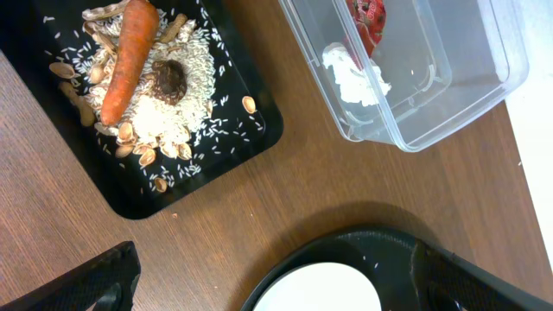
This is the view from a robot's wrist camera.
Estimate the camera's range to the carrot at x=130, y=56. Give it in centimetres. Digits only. 26.0
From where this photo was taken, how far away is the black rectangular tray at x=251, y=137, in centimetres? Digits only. 32.6
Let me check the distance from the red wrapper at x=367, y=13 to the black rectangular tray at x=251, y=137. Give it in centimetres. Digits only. 20.0
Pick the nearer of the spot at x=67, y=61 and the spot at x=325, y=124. spot at x=67, y=61
